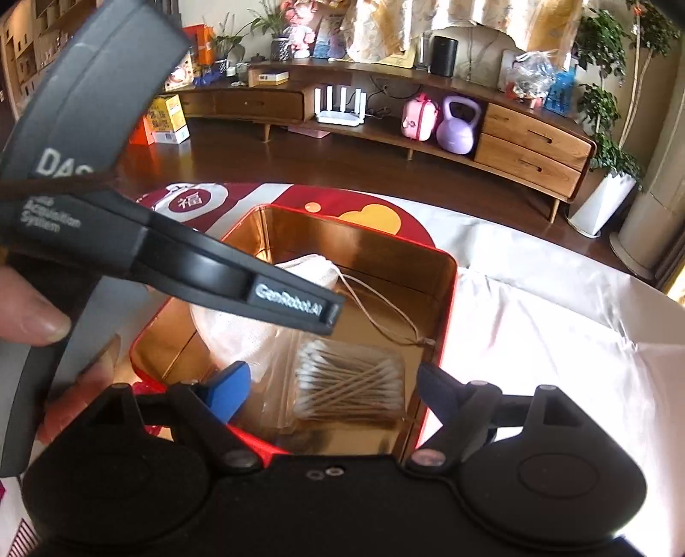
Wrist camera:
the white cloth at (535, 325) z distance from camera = 27.2 centimetres.
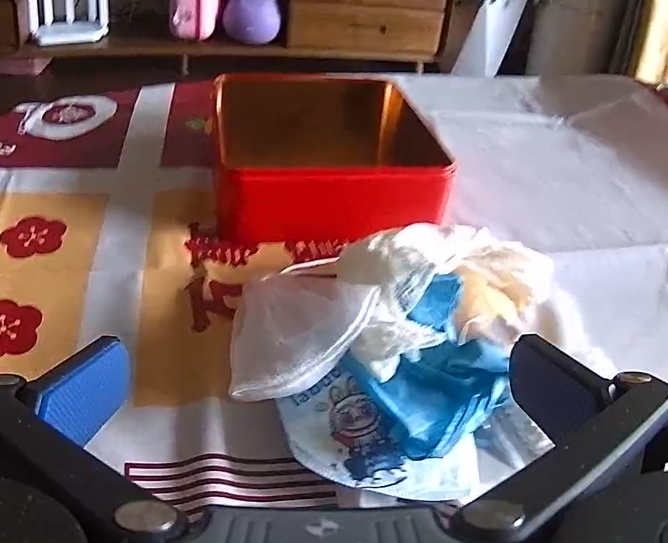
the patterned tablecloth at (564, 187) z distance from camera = 57.6 centimetres.
